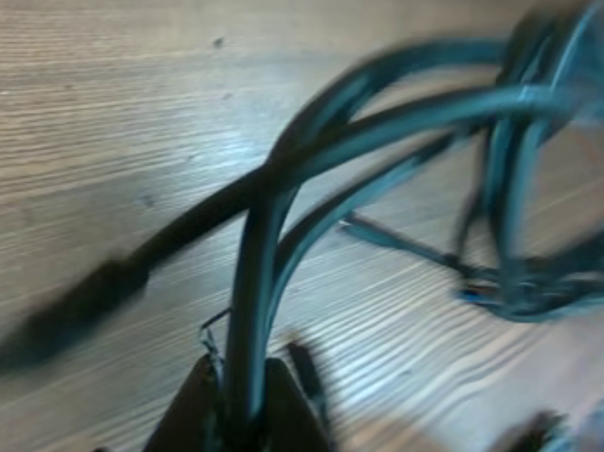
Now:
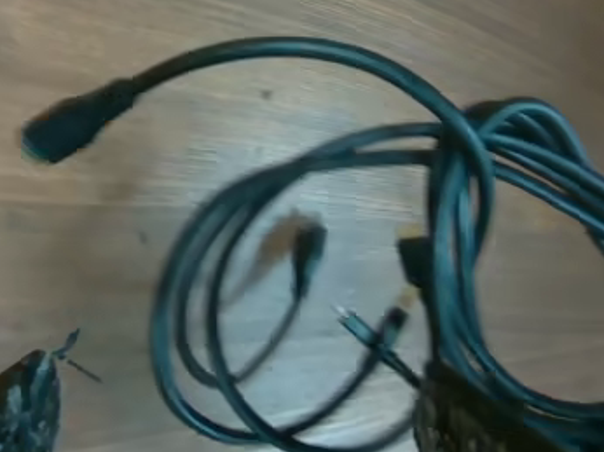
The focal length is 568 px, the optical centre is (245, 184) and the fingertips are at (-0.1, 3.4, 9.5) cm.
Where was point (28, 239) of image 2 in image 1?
[47, 229]
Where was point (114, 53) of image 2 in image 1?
[73, 40]
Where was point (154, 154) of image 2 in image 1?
[135, 123]
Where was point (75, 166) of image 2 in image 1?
[69, 152]
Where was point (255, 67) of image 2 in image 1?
[201, 20]
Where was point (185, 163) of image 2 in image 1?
[165, 124]
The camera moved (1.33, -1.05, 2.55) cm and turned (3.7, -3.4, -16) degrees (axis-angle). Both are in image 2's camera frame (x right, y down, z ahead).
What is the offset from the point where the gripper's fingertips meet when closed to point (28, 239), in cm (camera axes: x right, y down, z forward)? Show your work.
In image 1: (47, 229)
Lens distortion: small
Corrected for the turn = (47, 229) rotated by (-3.7, 3.4, 16) degrees = (73, 213)
Parallax in x = 73 - 28 = 45 px
Pixels from centre = 73 - 245 = -172 px
Depth = (focal length * move right - pixels from centre * move ahead) / parallax = (568 * 1.33 - (-172) * 2.55) / 45 = (755.44 - (-438.6)) / 45 = 1194.04 / 45 = 26.5 cm
Right of the camera = (x - centre x) * depth / focal length = (28 - 245) * 26.5 / 568 = -10.1 cm
Down from the camera = (y - centre y) * depth / focal length = (239 - 184) * 26.5 / 568 = 2.6 cm
Offset = (right, down, depth) - fingertips = (-10.1, 2.6, 26.5) - (-0.1, 3.4, 9.5) = (-10.0, -0.8, 17.0) cm
Would the fingertips close on that exact spot? no
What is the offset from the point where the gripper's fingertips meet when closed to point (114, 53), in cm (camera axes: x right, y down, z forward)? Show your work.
In image 1: (73, 40)
Lens distortion: small
Corrected for the turn = (73, 40) rotated by (-3.7, 3.4, 16) degrees = (151, 44)
Parallax in x = 151 - 114 = 37 px
Pixels from centre = 151 - 245 = -94 px
Depth = (focal length * move right - pixels from centre * move ahead) / parallax = (568 * 1.33 - (-94) * 2.55) / 37 = (755.44 - (-239.7)) / 37 = 995.14 / 37 = 26.9 cm
Right of the camera = (x - centre x) * depth / focal length = (114 - 245) * 26.9 / 568 = -6.2 cm
Down from the camera = (y - centre y) * depth / focal length = (53 - 184) * 26.9 / 568 = -6.2 cm
Offset = (right, down, depth) - fingertips = (-6.2, -6.2, 26.9) - (-0.1, 3.4, 9.5) = (-6.1, -9.6, 17.4) cm
Would the fingertips close on that exact spot? no
